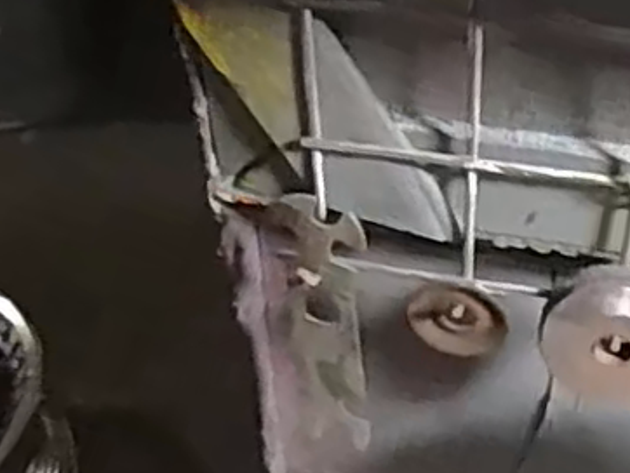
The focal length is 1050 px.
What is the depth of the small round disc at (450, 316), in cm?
37.1
